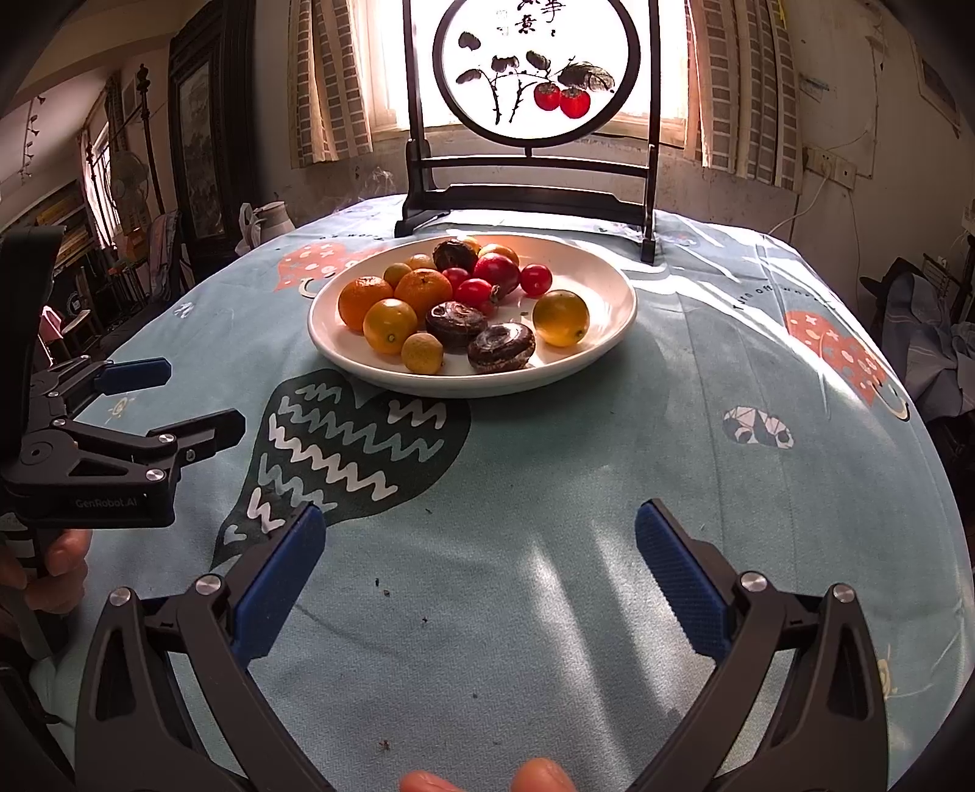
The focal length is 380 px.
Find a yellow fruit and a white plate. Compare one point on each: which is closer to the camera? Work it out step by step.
Yellow fruit: at (560, 317), depth ≈ 23.7 cm
White plate: at (584, 273), depth ≈ 33.0 cm
Depths: 23.7 < 33.0
Answer: yellow fruit
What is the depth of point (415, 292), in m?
0.266
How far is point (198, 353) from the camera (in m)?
0.298
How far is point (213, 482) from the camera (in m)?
0.185
